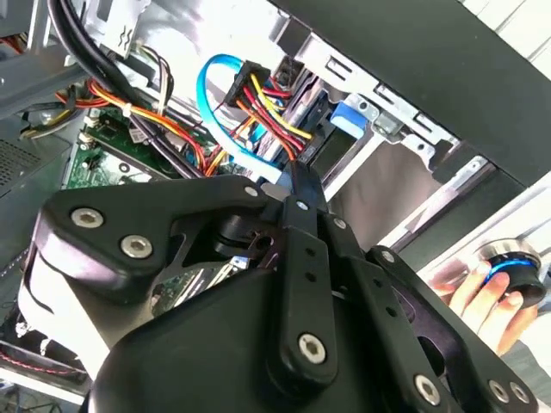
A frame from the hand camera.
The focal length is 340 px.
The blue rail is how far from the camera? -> 15.9 cm
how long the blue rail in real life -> 1.8 cm
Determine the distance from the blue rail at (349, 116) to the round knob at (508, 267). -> 32.2 cm
